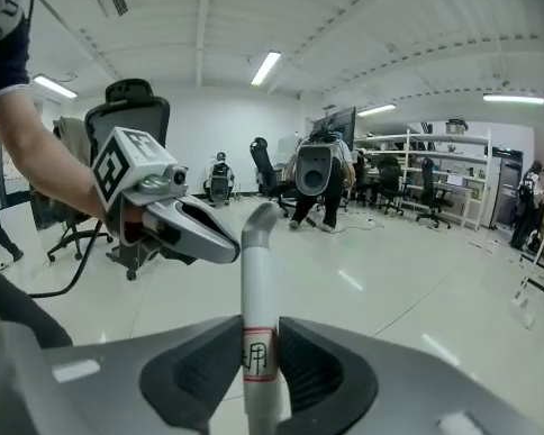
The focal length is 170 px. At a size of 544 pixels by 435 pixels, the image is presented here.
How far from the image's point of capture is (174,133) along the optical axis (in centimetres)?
319.6

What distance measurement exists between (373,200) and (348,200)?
564 millimetres

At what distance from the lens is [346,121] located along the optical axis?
232.8cm

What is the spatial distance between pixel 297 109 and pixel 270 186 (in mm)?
3163

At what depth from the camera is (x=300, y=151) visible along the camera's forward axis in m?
1.697

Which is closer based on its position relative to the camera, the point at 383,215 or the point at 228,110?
the point at 383,215

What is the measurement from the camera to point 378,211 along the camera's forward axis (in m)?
3.021

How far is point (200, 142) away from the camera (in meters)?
3.443

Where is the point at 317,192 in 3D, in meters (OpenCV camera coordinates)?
(0.452, -0.249, 1.661)

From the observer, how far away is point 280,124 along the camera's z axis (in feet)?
13.268

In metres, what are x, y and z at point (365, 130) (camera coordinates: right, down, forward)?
(2.933, -2.746, 4.731)

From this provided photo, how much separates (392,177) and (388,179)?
0.109 metres

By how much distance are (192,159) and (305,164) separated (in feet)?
9.209

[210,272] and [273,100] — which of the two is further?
[273,100]

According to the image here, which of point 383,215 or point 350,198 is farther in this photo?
point 350,198

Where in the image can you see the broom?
[256,272]

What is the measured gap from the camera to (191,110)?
3238 millimetres

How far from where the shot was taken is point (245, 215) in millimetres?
2434
